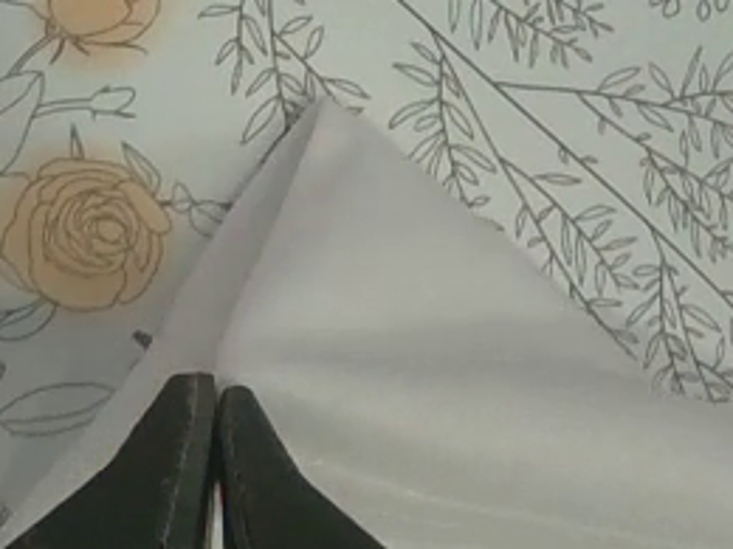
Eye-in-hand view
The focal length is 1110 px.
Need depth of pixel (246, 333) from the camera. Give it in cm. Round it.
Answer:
19 centimetres
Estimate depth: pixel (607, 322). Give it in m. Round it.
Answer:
0.22 metres
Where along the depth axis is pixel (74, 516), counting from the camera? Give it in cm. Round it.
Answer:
9 centimetres
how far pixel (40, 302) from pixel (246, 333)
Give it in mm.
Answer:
36 millimetres
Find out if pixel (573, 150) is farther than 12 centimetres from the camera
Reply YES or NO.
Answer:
YES
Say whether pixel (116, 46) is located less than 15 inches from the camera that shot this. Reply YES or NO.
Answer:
YES
